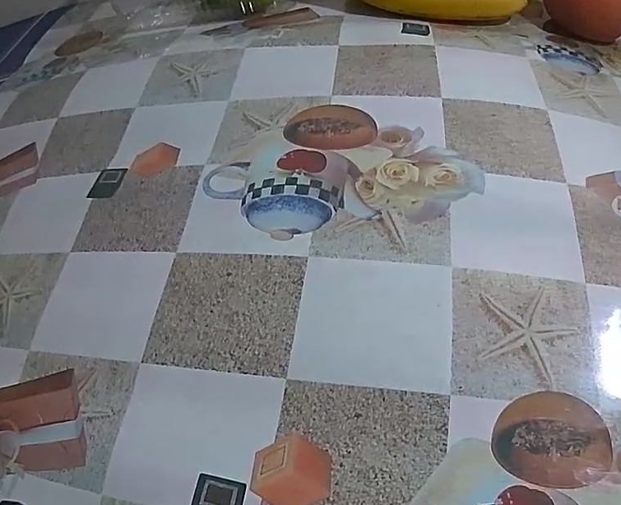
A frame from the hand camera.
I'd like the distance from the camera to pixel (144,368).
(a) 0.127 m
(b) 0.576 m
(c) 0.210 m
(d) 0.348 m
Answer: c
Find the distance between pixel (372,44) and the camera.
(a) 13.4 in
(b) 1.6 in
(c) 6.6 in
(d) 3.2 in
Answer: a
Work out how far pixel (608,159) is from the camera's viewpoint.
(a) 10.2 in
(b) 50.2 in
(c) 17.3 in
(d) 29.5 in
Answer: a
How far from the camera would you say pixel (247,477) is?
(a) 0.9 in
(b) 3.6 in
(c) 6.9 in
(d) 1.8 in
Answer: c
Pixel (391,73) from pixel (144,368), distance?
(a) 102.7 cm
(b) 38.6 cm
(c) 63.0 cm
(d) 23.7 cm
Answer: d
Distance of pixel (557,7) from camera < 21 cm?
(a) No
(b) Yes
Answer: a
